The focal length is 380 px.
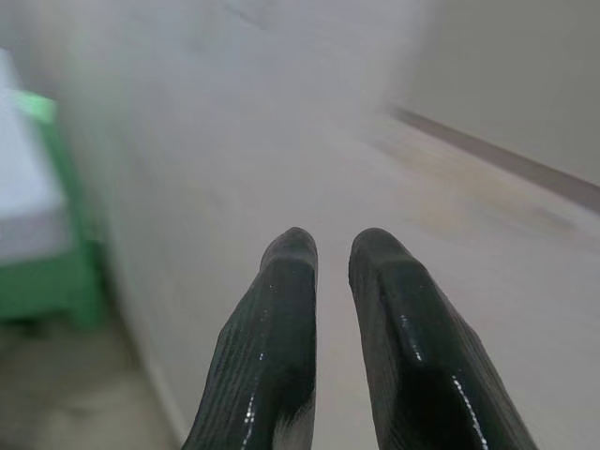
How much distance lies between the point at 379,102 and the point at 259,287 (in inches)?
6.49

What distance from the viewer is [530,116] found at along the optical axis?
0.15 m

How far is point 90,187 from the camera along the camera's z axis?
880 mm

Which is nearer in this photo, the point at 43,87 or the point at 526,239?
the point at 526,239

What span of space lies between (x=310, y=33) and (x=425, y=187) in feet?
0.39

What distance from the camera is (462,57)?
165mm

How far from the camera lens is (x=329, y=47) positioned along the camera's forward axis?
224 mm

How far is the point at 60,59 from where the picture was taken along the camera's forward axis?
2.968 feet

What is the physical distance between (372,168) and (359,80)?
5.0cm

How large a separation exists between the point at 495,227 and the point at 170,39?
0.35 metres

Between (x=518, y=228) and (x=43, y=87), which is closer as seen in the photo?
(x=518, y=228)

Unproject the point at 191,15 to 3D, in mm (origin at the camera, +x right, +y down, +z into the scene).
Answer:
(-95, -180, 332)

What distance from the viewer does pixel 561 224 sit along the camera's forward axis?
6.08 inches

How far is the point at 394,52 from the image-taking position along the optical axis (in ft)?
0.63

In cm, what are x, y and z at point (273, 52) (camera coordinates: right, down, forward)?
(-1.9, -11.7, 26.4)

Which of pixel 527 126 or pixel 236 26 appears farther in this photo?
pixel 236 26

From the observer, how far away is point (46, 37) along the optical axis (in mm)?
922

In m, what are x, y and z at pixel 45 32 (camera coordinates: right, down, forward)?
(-0.620, -0.458, 0.922)

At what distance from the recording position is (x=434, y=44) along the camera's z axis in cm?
17.4

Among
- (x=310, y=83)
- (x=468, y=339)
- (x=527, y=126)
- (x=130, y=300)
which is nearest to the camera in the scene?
(x=468, y=339)

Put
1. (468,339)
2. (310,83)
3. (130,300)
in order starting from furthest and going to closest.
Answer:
(130,300)
(310,83)
(468,339)

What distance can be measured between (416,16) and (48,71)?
1040mm

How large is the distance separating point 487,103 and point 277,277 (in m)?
0.14
